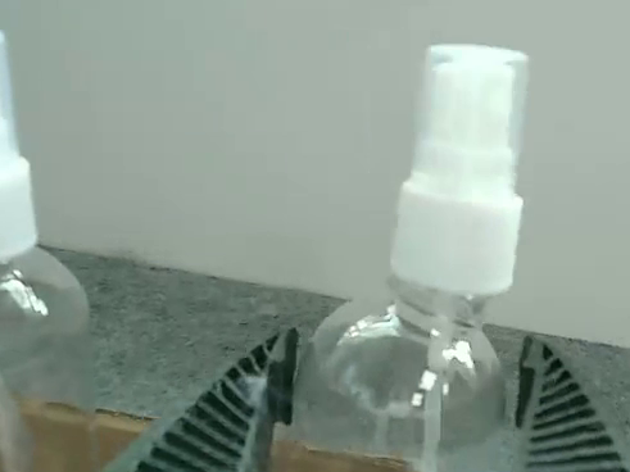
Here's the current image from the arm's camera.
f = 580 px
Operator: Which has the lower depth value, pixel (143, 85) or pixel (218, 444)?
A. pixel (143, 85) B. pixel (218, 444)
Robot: B
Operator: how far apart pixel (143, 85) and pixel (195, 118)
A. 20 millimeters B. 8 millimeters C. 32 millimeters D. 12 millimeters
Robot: C
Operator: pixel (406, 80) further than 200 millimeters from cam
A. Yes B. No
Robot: A
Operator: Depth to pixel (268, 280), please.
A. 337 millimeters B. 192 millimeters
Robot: A
